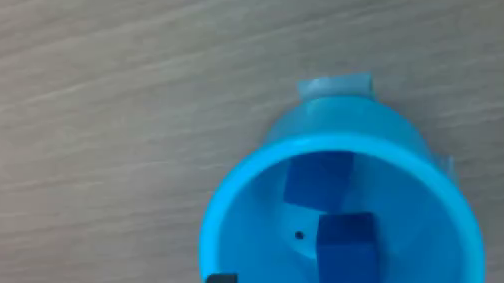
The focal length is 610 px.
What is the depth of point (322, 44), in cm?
27.1
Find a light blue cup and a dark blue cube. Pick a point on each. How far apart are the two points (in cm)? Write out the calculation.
Light blue cup: at (432, 254), depth ~ 25.7 cm
Dark blue cube: at (345, 240), depth ~ 26.2 cm
Difference in the image plane ~ 3.6 cm
Depth difference = 26.2 - 25.7 = 0.5 cm
Total distance = sqrt(difference in the image plane**2 + depth difference**2) = sqrt(3.6**2 + 0.5**2) = 3.6 cm
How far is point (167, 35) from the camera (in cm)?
27.8
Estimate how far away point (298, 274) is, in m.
0.277
